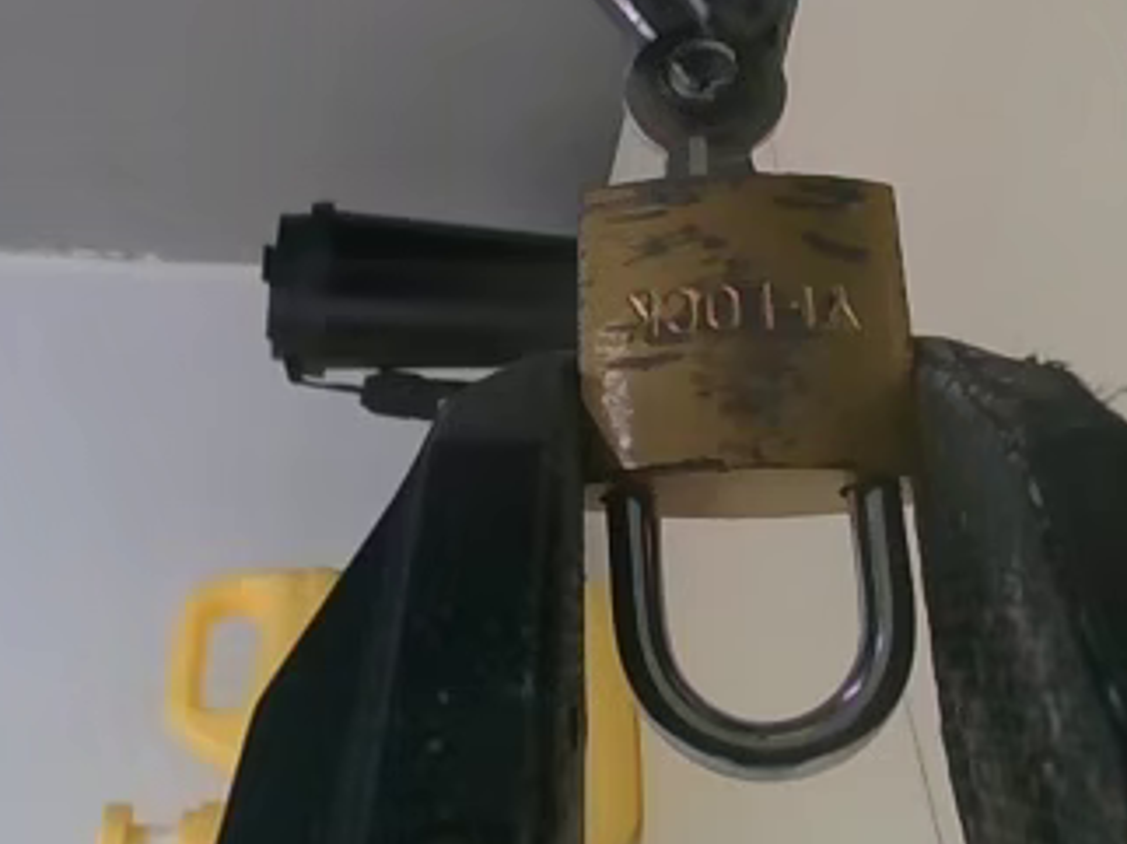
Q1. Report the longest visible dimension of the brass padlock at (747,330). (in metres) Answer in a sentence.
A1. The physical length of the brass padlock at (747,330) comes to roughly 0.042 metres.

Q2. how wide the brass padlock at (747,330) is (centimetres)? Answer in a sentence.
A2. The width of the brass padlock at (747,330) is 2.0 centimetres.

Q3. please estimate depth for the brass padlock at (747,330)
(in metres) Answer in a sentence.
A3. The z-distance from the camera to the brass padlock at (747,330) is 0.096 metres.

